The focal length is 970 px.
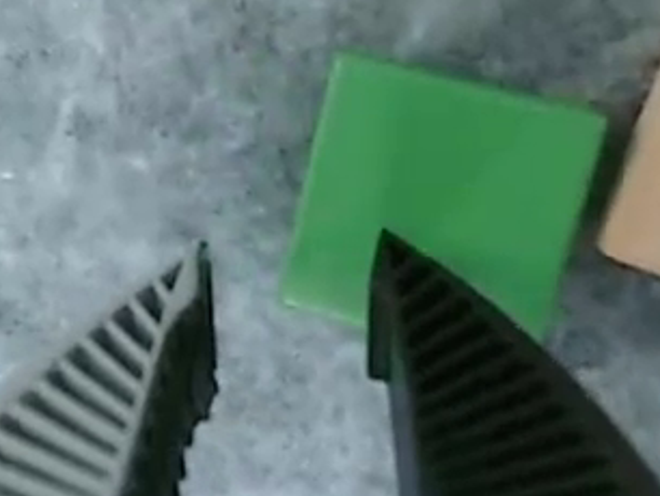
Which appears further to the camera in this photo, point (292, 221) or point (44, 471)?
point (292, 221)

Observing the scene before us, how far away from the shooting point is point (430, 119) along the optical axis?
0.124m

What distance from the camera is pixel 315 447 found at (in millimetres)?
148

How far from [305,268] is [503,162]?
30mm

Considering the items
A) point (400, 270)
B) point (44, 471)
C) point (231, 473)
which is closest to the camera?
point (44, 471)

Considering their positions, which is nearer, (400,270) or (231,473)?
(400,270)

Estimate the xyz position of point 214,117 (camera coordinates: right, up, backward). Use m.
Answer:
(-0.016, 0.018, -0.137)

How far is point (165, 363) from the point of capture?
4.09 inches

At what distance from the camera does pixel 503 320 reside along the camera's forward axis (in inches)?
4.38

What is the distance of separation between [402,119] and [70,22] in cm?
5.0

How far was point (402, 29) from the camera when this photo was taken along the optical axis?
131 mm

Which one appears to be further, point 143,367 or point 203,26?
point 203,26

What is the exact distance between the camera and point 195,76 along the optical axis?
0.135 meters

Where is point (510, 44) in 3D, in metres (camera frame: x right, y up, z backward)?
(0.024, 0.027, -0.130)

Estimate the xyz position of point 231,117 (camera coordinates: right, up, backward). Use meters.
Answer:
(-0.014, 0.018, -0.136)

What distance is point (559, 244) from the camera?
126mm

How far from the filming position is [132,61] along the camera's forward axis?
13.6 centimetres

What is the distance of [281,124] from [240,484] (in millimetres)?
55

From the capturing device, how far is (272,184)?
0.454 ft

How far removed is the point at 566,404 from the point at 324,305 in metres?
0.042

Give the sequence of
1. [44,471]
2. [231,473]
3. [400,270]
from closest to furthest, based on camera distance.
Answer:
[44,471], [400,270], [231,473]

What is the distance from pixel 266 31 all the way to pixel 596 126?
0.151ft

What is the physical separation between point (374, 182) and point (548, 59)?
29mm
